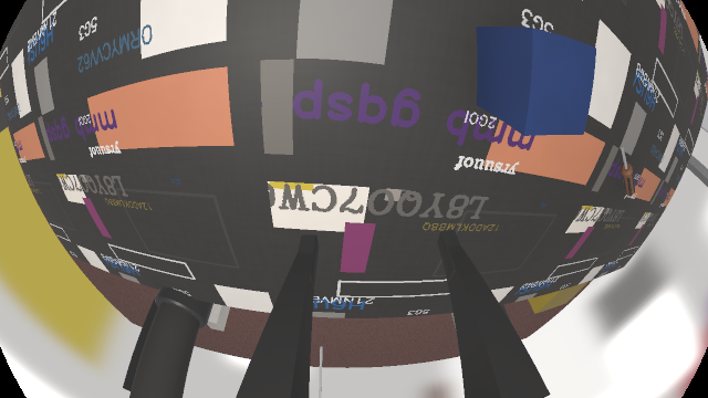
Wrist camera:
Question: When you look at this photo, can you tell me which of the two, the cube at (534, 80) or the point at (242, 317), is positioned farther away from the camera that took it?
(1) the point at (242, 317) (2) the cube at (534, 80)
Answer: 1

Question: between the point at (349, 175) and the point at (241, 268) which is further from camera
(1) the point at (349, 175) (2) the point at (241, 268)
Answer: 2

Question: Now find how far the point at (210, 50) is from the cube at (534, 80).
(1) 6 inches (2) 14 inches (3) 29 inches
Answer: 1

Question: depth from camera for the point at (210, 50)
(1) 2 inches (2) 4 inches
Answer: 2

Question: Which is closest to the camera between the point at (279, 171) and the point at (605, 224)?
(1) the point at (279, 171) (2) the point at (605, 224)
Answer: 1

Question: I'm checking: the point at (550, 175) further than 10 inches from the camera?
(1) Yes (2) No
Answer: 2

